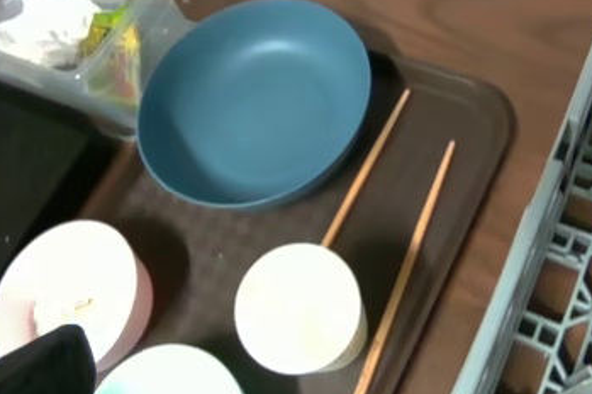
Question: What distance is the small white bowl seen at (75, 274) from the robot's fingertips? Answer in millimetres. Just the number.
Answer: 407

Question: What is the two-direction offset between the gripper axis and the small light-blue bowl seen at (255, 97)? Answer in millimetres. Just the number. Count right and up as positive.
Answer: -94, -79

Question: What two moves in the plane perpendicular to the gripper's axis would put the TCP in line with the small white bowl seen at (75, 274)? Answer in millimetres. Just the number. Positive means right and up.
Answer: -223, -185

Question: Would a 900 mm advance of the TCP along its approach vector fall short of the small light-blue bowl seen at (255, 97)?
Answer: nope

